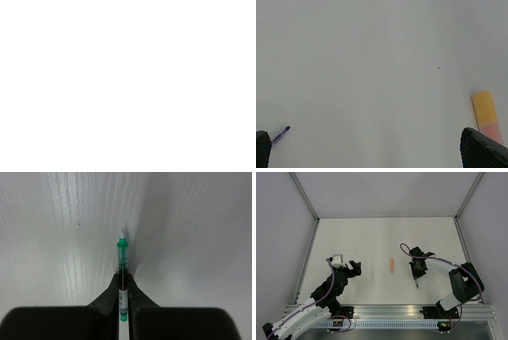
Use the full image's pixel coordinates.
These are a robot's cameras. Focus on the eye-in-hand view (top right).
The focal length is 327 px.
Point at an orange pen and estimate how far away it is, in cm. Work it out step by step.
Location: (486, 115)
Edges: (475, 121), (496, 115)
Span in pixels = sqrt((496 - 475)^2 + (121 - 115)^2) = 22 px
Actual span: about 2.6 cm
Depth = focal length * actual span / span in pixels = 327 * 2.6 / 22 = 38.6 cm
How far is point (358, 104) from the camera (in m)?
0.365
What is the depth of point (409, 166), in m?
0.351
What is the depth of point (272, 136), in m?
0.321
